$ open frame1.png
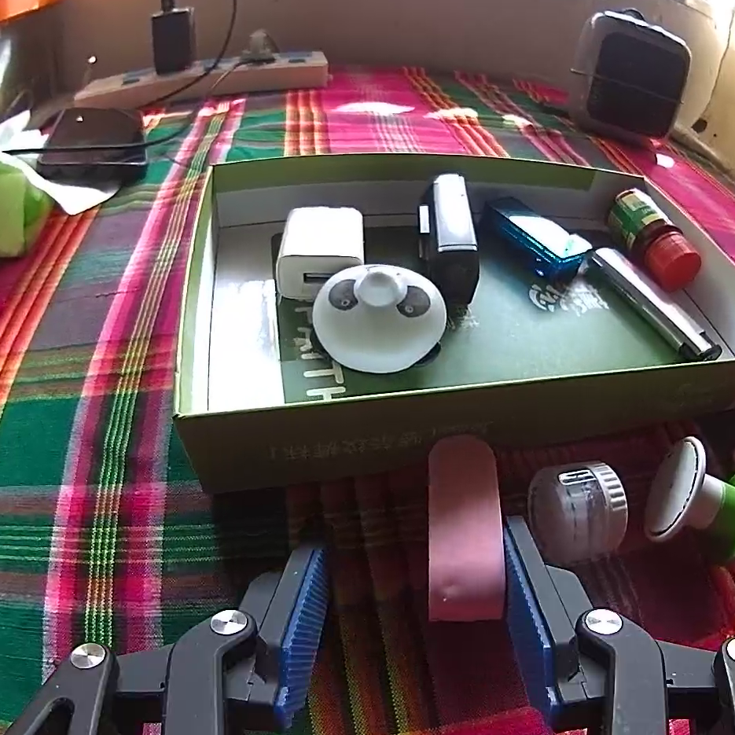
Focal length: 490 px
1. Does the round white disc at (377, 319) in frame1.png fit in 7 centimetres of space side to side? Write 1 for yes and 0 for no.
1
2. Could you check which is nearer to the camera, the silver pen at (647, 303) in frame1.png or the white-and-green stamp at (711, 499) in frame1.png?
The white-and-green stamp
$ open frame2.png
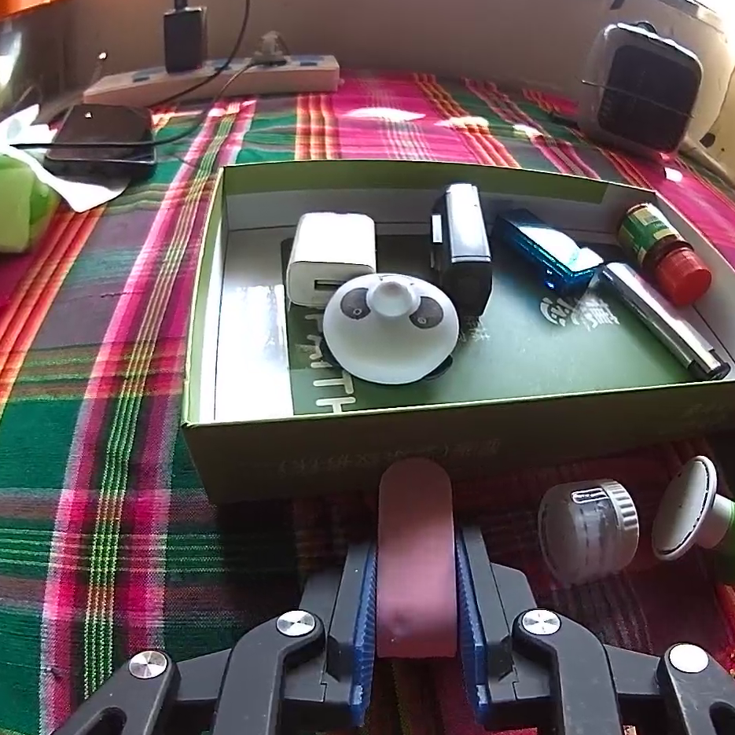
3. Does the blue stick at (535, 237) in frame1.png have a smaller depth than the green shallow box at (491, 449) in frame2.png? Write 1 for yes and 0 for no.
0
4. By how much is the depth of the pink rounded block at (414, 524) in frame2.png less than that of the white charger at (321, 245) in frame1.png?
6.2 centimetres
